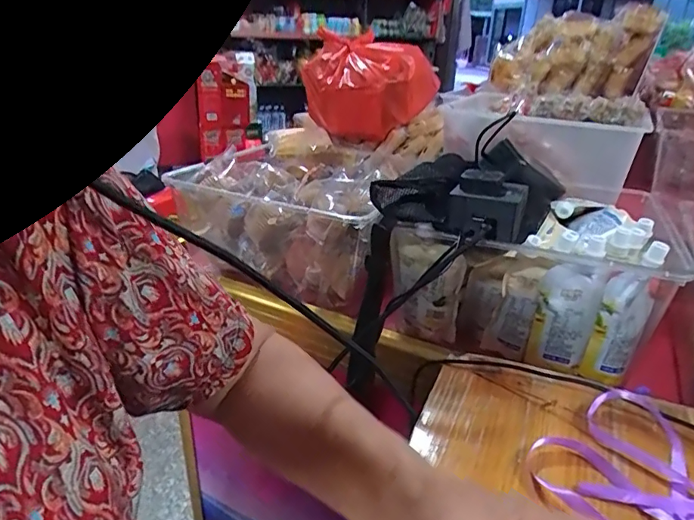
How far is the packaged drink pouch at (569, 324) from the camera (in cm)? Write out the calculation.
Endpoints: (576, 266), (552, 369)
Real size ~ 10.8 cm
Size in pixels = sqrt((576 - 552)**2 + (369 - 266)**2) = 106 px
Focal length ~ 490 px
Depth = focal length * real size / size in pixels = 490 * 10.8 / 106 = 49.9 cm
